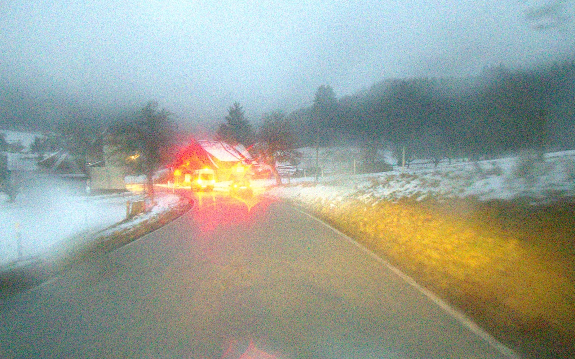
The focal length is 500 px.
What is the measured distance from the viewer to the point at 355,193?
65.3ft

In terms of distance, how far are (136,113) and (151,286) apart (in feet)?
181

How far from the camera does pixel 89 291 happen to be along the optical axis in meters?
7.00

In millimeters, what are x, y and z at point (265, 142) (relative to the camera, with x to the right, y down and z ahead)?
(-2126, -3478, 48699)

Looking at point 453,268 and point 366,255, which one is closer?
point 453,268

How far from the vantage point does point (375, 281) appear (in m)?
7.46

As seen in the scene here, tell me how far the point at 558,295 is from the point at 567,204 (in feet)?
7.08

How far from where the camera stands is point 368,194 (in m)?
17.4

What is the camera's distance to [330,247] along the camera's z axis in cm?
1097

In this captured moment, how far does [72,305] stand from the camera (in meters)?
6.28

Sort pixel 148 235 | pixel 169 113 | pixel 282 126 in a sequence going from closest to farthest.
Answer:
1. pixel 148 235
2. pixel 282 126
3. pixel 169 113

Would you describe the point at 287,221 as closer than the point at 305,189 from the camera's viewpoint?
Yes

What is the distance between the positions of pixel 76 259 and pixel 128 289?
3.34 meters

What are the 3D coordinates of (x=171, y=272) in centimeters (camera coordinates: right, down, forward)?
(-191, 145, 825)

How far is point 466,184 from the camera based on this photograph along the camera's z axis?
11.5 meters

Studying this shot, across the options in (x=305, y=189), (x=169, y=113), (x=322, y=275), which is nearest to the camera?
(x=322, y=275)

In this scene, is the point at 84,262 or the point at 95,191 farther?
the point at 95,191

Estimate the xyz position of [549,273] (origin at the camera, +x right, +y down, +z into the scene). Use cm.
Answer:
(286, 99, 545)

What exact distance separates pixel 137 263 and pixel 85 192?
66357 millimetres

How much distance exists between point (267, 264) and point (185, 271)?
1411 mm

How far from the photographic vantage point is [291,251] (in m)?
10.4

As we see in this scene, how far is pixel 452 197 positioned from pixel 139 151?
2234 inches

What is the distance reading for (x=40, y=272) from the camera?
28.0 ft
